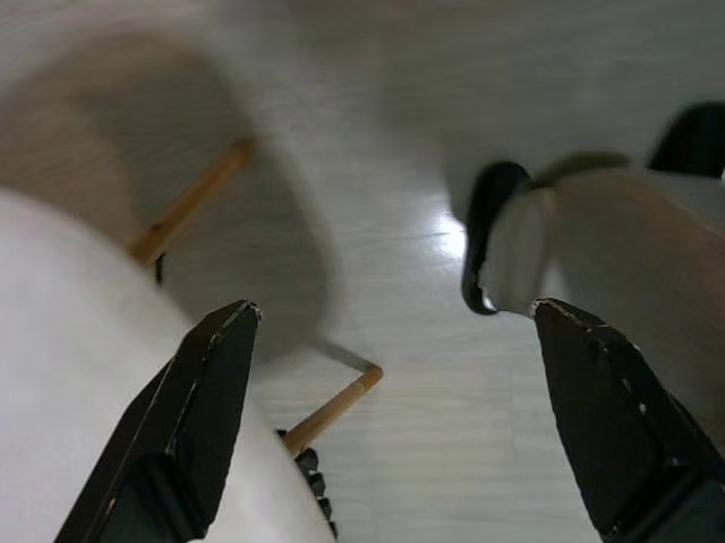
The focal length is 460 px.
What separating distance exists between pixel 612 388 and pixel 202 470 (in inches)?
2.78

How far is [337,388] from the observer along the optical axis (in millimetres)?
672

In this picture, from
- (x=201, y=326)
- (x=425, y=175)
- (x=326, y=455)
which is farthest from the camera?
(x=326, y=455)

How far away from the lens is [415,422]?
667mm

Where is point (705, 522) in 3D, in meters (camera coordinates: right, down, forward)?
(0.050, 0.037, 0.067)

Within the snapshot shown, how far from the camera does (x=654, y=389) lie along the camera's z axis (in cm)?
7.5

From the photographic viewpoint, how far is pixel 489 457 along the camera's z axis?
666 mm

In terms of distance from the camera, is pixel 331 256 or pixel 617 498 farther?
pixel 331 256

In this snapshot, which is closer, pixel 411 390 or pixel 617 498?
pixel 617 498

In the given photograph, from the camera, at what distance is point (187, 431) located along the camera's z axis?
7.1 centimetres

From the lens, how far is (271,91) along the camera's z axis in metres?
0.560

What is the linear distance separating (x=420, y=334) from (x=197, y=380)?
560 millimetres

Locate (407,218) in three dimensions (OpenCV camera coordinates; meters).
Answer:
(0.052, -0.066, 0.584)

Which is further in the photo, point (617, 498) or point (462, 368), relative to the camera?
point (462, 368)

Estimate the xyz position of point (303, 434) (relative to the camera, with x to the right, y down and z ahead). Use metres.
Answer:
(-0.063, 0.165, 0.461)

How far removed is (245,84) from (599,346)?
0.572 meters

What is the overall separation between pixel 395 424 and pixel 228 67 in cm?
53.3

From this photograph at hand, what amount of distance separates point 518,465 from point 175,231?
561 millimetres

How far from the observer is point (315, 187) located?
23.03 inches

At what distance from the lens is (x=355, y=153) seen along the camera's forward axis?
567mm

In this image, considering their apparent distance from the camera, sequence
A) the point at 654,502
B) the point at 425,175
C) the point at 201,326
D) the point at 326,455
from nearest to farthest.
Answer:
1. the point at 654,502
2. the point at 201,326
3. the point at 425,175
4. the point at 326,455

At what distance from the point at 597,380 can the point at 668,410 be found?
13mm

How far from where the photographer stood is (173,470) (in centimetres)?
6.8
